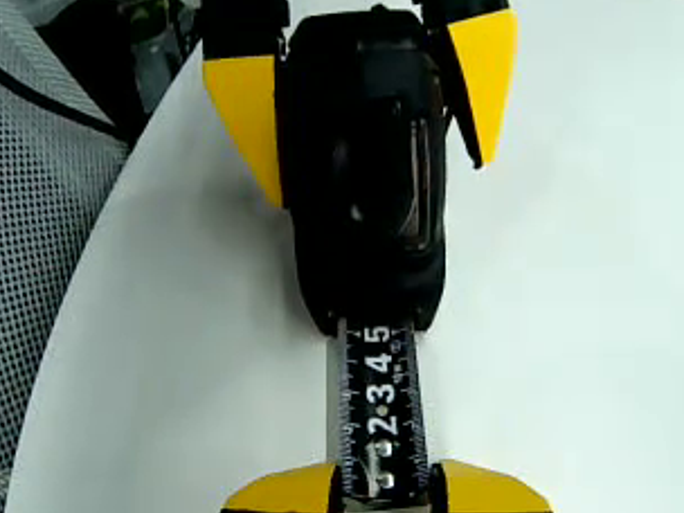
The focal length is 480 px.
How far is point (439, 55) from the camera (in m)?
0.134
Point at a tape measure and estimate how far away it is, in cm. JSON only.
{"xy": [379, 399], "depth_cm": 12.9}
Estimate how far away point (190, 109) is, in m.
0.261
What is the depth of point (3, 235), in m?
0.169
